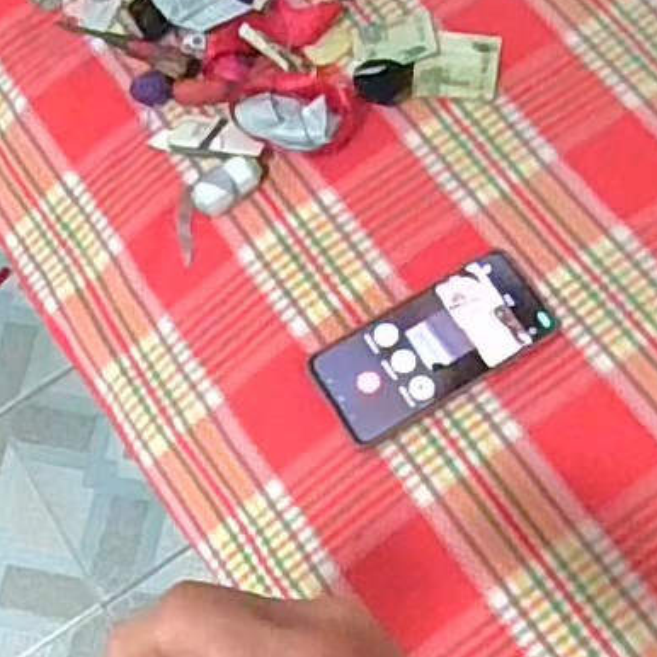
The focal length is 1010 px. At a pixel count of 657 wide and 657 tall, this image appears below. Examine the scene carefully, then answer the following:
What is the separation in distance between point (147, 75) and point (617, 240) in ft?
1.252

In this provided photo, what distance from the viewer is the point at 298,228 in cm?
74.4

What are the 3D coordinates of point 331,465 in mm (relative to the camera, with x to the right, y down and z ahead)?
(2, 93, 688)

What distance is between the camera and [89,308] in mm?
777

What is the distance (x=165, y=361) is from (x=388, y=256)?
182 millimetres

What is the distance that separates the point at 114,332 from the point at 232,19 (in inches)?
10.36

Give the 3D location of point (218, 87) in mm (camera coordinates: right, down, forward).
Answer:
(-85, -187, 779)

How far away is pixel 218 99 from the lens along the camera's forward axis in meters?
0.776

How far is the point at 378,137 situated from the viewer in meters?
0.763

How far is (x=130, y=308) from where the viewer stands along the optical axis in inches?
30.16

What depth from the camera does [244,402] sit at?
0.718 metres

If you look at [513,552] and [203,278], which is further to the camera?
[203,278]

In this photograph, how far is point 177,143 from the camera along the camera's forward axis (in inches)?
30.34

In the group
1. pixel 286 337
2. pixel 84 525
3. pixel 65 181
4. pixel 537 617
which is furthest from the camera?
pixel 84 525

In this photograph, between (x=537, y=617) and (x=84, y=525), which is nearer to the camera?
(x=537, y=617)

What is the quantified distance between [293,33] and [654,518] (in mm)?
450

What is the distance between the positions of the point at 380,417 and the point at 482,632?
15.2cm

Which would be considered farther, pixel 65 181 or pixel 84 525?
pixel 84 525

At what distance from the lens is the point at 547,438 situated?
2.260 feet

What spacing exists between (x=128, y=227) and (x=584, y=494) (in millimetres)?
388

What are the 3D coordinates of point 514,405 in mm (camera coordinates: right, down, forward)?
(127, 53, 693)

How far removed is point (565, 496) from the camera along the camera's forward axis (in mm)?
666

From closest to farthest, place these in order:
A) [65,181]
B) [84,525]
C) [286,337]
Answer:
1. [286,337]
2. [65,181]
3. [84,525]
